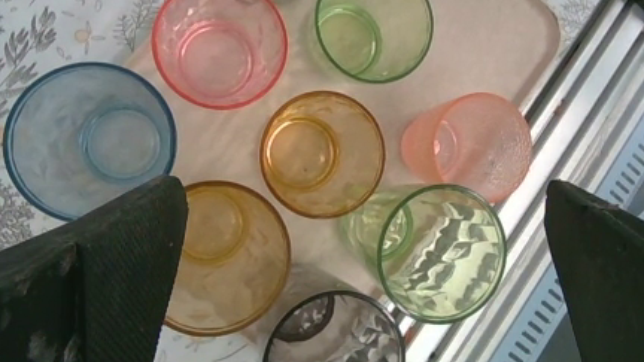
- For this image, determine the depth of the tray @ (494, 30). Reply in plain English.
- The tray sits 51.8 cm from the camera.
- Should the end effector go left or right so it's aligned with the tray? Reply in plain English.
- Aligning the TCP with the tray requires a shift to the right.
